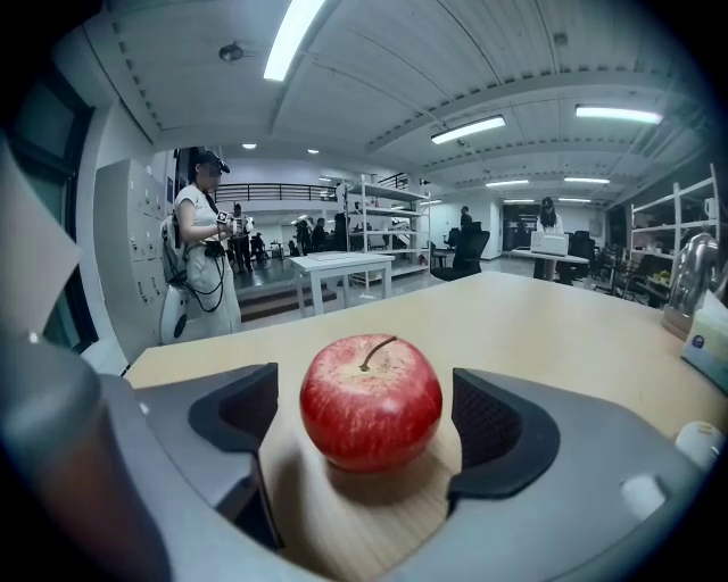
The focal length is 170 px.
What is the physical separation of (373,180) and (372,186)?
0.19m

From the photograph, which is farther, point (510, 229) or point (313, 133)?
point (510, 229)

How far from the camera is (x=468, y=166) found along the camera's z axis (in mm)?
3572

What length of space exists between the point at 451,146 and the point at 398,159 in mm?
1275

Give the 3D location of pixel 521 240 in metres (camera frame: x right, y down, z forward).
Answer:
(5.341, -1.499, 4.532)

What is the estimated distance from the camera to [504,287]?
0.41 meters

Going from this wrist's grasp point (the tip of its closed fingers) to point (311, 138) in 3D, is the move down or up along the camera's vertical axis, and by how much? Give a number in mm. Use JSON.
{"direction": "up", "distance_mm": 2693}

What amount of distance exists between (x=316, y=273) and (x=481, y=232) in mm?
2132

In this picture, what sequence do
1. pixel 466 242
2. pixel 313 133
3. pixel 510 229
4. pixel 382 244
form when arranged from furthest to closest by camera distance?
pixel 510 229 → pixel 382 244 → pixel 313 133 → pixel 466 242

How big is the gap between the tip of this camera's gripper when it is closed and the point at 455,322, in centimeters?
21.2

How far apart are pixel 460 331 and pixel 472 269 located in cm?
211.9

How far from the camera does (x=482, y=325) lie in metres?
0.23

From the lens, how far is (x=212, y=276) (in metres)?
0.86

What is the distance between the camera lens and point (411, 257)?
4.47 m

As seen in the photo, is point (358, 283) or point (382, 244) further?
point (382, 244)

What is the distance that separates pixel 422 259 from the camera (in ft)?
14.26

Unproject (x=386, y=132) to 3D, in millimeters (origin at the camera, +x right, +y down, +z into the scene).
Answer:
(407, -2777, 2520)

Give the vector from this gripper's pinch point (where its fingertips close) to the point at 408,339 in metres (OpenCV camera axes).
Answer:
(0.068, 0.021, 0.115)

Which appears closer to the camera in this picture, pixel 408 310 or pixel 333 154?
pixel 408 310

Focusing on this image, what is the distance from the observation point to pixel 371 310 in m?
0.32

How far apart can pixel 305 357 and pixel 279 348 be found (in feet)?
0.15

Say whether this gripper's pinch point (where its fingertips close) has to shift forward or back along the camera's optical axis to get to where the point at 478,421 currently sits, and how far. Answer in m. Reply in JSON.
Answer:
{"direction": "back", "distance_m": 0.068}

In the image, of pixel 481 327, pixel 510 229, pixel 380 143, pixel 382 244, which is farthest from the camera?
pixel 510 229

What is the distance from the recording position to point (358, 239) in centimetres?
361.4

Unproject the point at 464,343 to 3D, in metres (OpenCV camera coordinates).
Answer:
(0.130, 0.077, 0.197)

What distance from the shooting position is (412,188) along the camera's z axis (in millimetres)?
4107

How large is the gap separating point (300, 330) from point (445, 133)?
10.501 feet
